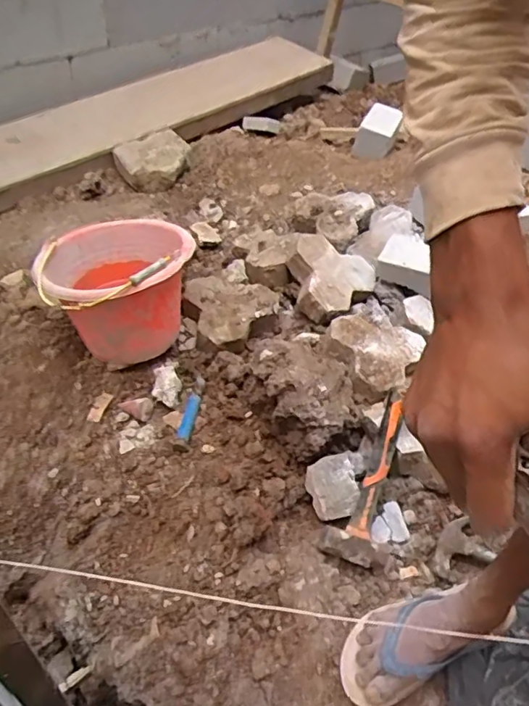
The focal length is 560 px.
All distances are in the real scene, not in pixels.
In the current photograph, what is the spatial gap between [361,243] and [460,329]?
1.028 meters

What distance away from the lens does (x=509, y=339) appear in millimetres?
299

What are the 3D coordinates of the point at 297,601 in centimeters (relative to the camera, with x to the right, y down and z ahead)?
(4.9, 37.0, 83.7)

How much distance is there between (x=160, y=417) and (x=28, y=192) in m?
0.865

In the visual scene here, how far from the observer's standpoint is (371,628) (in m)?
0.798

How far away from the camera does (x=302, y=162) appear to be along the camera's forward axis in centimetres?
167.9

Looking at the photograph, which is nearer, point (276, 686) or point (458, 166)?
point (458, 166)

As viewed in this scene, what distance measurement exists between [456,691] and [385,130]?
56.28 inches

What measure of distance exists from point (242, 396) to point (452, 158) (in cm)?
73.8

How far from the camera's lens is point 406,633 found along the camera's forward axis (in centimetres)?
76.1

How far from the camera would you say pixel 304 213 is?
1364mm

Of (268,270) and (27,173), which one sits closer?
(268,270)

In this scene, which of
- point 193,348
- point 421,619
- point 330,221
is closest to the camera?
point 421,619

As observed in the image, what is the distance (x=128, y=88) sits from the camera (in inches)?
70.74

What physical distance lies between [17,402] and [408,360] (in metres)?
0.746

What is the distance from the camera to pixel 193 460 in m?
0.951

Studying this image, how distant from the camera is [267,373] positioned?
952 mm

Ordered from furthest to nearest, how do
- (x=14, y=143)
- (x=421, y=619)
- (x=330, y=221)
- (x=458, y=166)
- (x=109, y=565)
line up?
(x=14, y=143) > (x=330, y=221) > (x=109, y=565) > (x=421, y=619) > (x=458, y=166)

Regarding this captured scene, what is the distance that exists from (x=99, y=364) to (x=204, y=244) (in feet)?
1.419

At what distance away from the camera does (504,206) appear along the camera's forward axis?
0.311m

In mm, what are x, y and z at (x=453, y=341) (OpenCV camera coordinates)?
(107, -7, 318)

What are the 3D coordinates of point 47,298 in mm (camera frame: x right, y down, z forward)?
(-358, -90, 927)

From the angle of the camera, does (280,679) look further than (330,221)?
No
